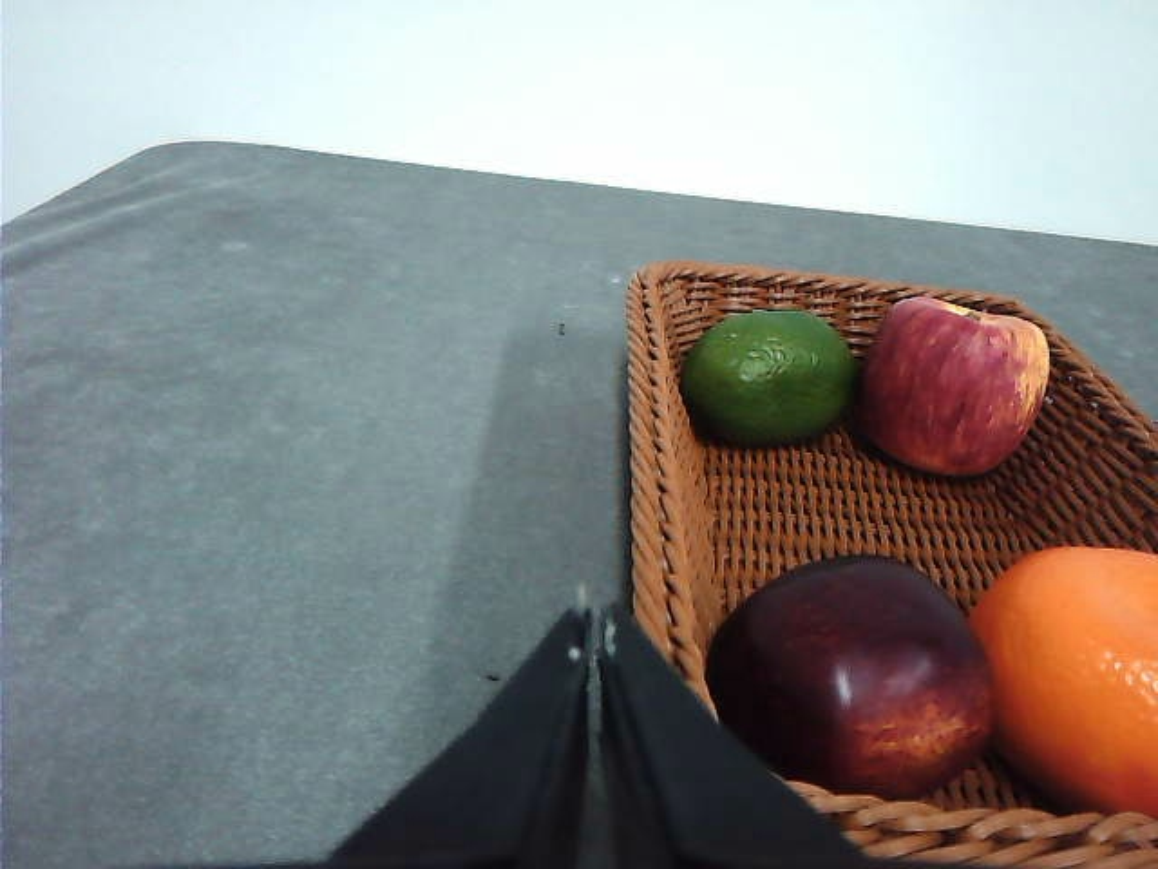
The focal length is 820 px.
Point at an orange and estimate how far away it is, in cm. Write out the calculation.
Location: (1077, 672)
Edge pixels: (1064, 549), (1064, 795)
Apparent size = 795 - 549 = 246 px
Actual size: about 6.6 cm
Distance = focal length * actual size / apparent size = 820 * 6.6 / 246 = 22.0 cm
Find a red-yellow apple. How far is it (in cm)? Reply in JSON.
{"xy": [954, 381], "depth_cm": 32.3}
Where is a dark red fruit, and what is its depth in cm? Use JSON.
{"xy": [851, 676], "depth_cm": 19.0}
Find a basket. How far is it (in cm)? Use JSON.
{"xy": [661, 455], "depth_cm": 25.6}
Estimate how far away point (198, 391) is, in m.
0.378
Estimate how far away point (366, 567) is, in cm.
29.5
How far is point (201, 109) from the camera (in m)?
0.686
